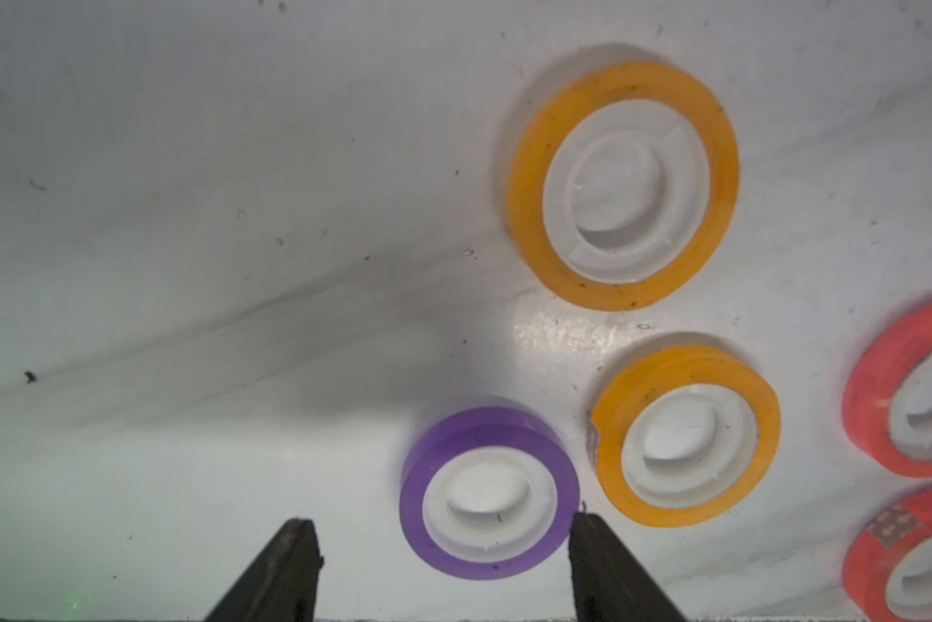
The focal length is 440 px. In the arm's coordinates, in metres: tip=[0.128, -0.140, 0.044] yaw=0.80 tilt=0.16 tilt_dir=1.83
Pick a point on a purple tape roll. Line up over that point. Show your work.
Purple tape roll: pixel (493, 431)
Going straight down, the gripper lands at: (416, 433)
Gap right in the image ≈ 0.023 m
Gap up in the image ≈ 0.002 m
Image right, in the arm's axes = (cos(yaw), sin(yaw)) = (cos(0.80), sin(0.80)) = (0.697, 0.717)
Image up, in the arm's axes = (-sin(yaw), cos(yaw)) = (-0.717, 0.697)
Move = gap right · image right + gap up · image up = 0.023 · (0.697, 0.717) + 0.002 · (-0.717, 0.697) = (0.015, 0.018) m
New position = tip + move = (0.128, -0.140) + (0.015, 0.018) = (0.143, -0.122) m
Length of the move = √(0.015² + 0.018²) = 0.023 m
Lined up before the move (within 0.02 m)? 0.023 ≥ 0.02, so no
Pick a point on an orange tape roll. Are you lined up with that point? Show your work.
Orange tape roll: pixel (666, 482)
Going straight down, the gripper lands at: (416, 433)
Gap right in the image ≈ 0.080 m
Gap up in the image ≈ -0.022 m
Image right, in the arm's axes = (cos(yaw), sin(yaw)) = (cos(0.80), sin(0.80)) = (0.697, 0.717)
Image up, in the arm's axes = (-sin(yaw), cos(yaw)) = (-0.717, 0.697)
Move = gap right · image right + gap up · image up = 0.080 · (0.697, 0.717) + (-0.022) · (-0.717, 0.697) = (0.072, 0.042) m
New position = tip + move = (0.128, -0.140) + (0.072, 0.042) = (0.200, -0.098) m
Length of the move = √(0.072² + 0.042²) = 0.083 m
Lined up (within 0.02 m)? 0.083 ≥ 0.02, so no
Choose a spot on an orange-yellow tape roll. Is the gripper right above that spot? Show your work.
Orange-yellow tape roll: pixel (683, 366)
Going straight down, the gripper lands at: (416, 433)
Gap right in the image ≈ 0.075 m
Gap up in the image ≈ 0.019 m
Image right, in the arm's axes = (cos(yaw), sin(yaw)) = (cos(0.80), sin(0.80)) = (0.697, 0.717)
Image up, in the arm's axes = (-sin(yaw), cos(yaw)) = (-0.717, 0.697)
Move = gap right · image right + gap up · image up = 0.075 · (0.697, 0.717) + 0.019 · (-0.717, 0.697) = (0.039, 0.067) m
New position = tip + move = (0.128, -0.140) + (0.039, 0.067) = (0.167, -0.073) m
Length of the move = √(0.039² + 0.067²) = 0.078 m
Lined up (within 0.02 m)? 0.078 ≥ 0.02, so no
